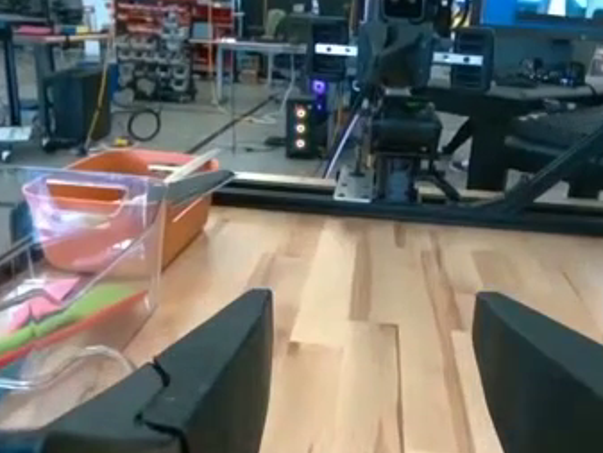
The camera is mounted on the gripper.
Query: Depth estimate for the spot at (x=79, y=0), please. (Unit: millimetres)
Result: 3972 millimeters.
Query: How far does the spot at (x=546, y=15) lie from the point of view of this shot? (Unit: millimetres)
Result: 1030 millimeters.
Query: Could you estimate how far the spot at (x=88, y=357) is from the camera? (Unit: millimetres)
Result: 342 millimeters.
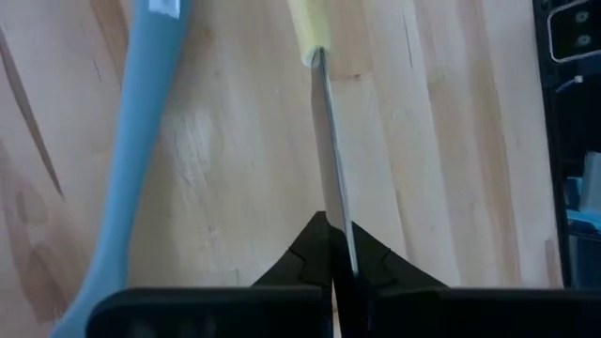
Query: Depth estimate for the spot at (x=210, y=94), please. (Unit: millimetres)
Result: 152 millimeters.
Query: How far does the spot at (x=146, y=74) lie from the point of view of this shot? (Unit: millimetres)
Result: 127 millimeters.
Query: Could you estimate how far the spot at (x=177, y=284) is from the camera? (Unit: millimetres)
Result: 149 millimeters.
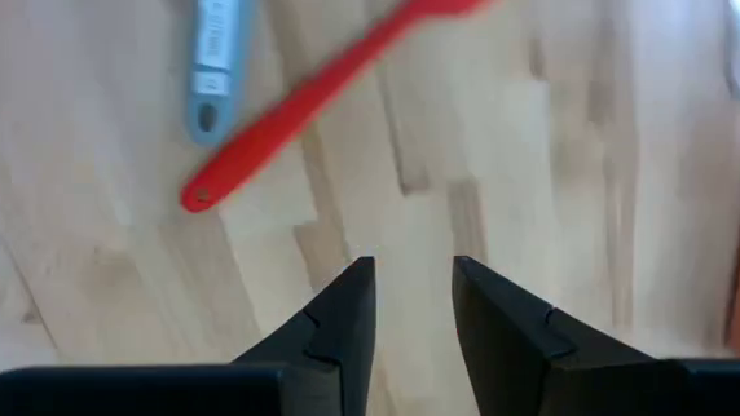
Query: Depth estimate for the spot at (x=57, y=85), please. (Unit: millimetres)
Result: 170 millimeters.
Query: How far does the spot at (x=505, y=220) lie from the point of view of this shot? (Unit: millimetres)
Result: 234 millimeters.
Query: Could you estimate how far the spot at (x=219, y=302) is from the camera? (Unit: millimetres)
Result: 210 millimeters.
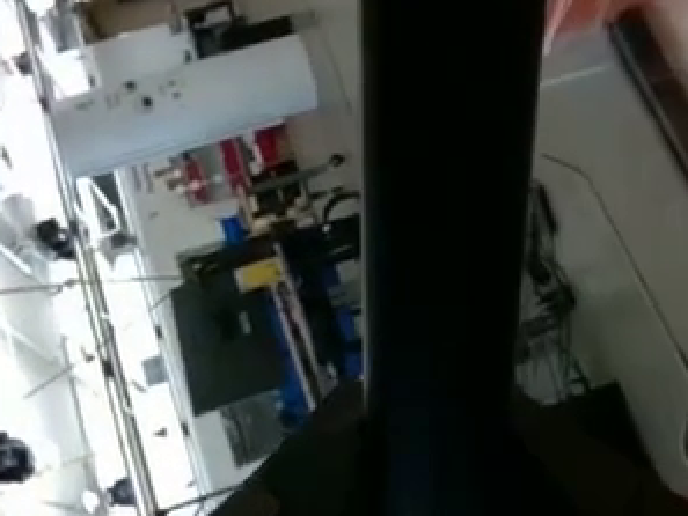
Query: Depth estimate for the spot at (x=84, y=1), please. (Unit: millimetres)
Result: 5282 millimeters.
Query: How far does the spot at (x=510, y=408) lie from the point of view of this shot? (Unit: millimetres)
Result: 86 millimeters.
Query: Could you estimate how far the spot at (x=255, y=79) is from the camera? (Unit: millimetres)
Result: 5165 millimeters.
